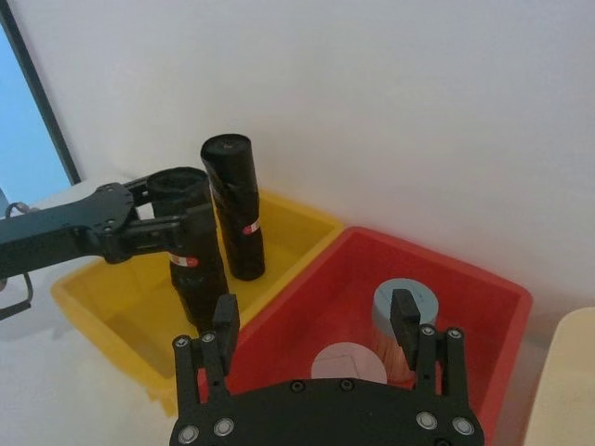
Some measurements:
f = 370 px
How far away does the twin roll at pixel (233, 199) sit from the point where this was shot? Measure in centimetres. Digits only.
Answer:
36.1
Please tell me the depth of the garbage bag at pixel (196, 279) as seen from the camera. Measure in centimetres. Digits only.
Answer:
33.2
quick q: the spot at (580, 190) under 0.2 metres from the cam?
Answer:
No.
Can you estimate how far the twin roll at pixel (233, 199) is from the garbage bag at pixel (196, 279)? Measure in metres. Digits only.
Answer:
0.085
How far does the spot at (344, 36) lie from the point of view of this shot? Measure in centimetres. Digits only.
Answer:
32.9
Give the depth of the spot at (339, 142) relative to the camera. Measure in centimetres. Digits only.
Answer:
39.0
